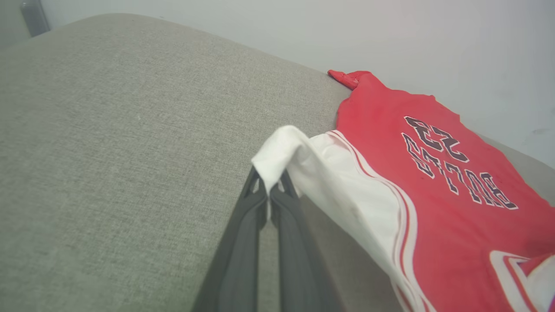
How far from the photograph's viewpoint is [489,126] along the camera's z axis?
60.7 centimetres

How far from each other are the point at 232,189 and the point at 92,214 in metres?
0.089

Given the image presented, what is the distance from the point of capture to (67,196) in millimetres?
130

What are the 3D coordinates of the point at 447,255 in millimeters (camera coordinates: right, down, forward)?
(143, 89, 170)

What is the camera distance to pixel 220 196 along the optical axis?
15.7 centimetres

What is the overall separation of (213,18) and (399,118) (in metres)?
0.457

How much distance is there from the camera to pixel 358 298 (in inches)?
5.47

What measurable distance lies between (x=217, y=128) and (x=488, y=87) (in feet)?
2.343

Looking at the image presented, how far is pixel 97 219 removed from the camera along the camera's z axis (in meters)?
0.127

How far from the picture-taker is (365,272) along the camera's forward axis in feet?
0.500

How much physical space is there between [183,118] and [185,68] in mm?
95

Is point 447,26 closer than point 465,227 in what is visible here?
No

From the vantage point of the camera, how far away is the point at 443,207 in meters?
0.205

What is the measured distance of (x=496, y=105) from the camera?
1.839ft

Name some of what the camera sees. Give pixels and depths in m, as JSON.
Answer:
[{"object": "grey cushion", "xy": [109, 151], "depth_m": 0.156}, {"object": "garment", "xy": [433, 173], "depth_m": 0.246}]

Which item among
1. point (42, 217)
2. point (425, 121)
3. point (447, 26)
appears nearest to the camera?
point (42, 217)

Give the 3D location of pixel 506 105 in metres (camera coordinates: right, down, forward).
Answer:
(0.645, -0.121, 0.557)

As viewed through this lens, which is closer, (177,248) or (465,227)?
(177,248)
